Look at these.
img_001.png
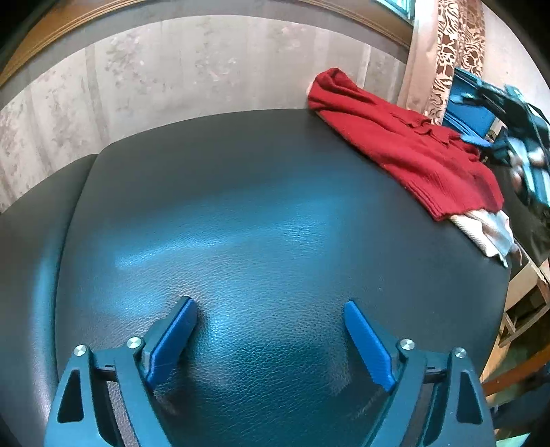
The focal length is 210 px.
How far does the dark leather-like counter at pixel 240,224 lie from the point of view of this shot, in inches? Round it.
The depth at the dark leather-like counter at pixel 240,224 is 7 inches.
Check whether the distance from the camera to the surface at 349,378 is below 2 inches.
no
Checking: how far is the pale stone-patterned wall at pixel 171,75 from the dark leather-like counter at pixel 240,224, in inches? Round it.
The vector from the pale stone-patterned wall at pixel 171,75 to the dark leather-like counter at pixel 240,224 has a length of 16 inches.
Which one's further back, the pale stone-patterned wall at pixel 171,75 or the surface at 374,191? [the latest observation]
Depth comparison of the pale stone-patterned wall at pixel 171,75 and the surface at 374,191: the farther is the pale stone-patterned wall at pixel 171,75.
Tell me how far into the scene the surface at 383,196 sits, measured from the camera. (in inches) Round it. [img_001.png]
The surface at 383,196 sits 8 inches from the camera.
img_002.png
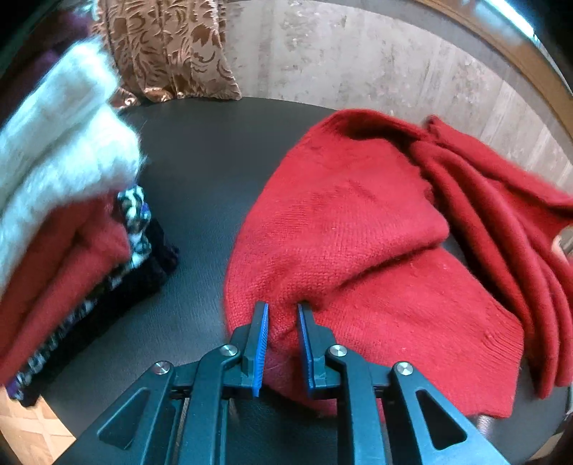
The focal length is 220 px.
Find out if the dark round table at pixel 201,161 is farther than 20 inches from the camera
no
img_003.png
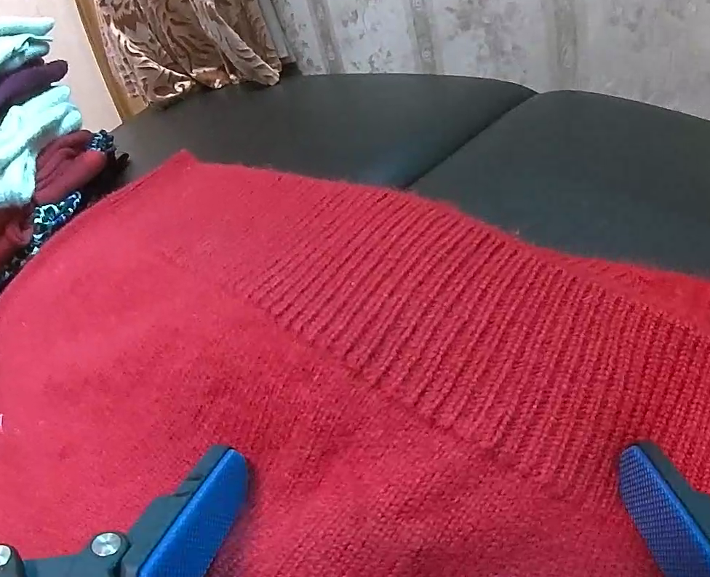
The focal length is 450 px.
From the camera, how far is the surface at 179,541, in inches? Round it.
Looking through the camera, the surface at 179,541 is about 3 inches away.
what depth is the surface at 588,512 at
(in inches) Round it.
The surface at 588,512 appears at a camera distance of 4 inches.
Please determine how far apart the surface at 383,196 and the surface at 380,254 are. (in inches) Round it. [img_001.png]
The segment joining the surface at 383,196 and the surface at 380,254 has a length of 3 inches.
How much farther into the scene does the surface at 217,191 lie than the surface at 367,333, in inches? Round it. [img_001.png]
From the viewpoint, the surface at 217,191 is farther than the surface at 367,333 by approximately 5 inches.
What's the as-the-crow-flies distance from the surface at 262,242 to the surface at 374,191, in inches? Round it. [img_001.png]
The direct distance between the surface at 262,242 and the surface at 374,191 works out to 6 inches.
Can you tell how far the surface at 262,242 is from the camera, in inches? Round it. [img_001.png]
The depth of the surface at 262,242 is 6 inches.
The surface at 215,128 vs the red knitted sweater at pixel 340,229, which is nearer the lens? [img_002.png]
Depth-wise, of the surface at 215,128 and the red knitted sweater at pixel 340,229, the nearer is the red knitted sweater at pixel 340,229.
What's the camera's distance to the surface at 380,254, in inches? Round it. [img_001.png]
The depth of the surface at 380,254 is 6 inches.
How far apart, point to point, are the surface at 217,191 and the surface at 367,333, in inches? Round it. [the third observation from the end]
The surface at 217,191 and the surface at 367,333 are 7 inches apart.
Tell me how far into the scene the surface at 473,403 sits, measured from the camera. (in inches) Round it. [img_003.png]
The camera sees the surface at 473,403 at a depth of 5 inches.
